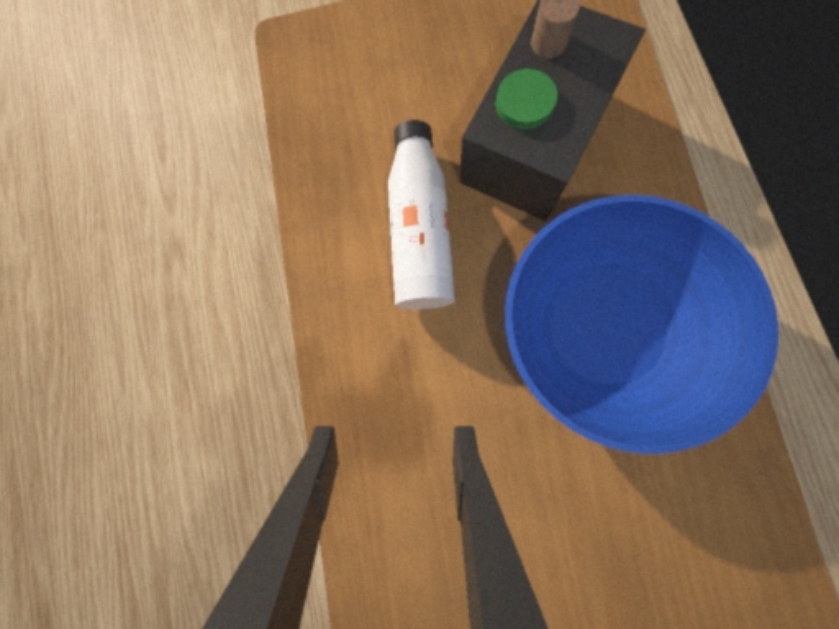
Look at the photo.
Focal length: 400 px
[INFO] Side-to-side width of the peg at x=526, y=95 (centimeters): 3.8
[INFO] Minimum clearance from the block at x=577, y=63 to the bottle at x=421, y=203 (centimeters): 1.3
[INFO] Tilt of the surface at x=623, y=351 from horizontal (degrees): 0
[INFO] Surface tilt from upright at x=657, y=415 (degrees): 39
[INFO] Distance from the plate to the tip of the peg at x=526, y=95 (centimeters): 0.8
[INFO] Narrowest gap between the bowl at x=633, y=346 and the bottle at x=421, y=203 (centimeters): 3.9
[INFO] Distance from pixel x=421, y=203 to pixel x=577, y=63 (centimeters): 13.8
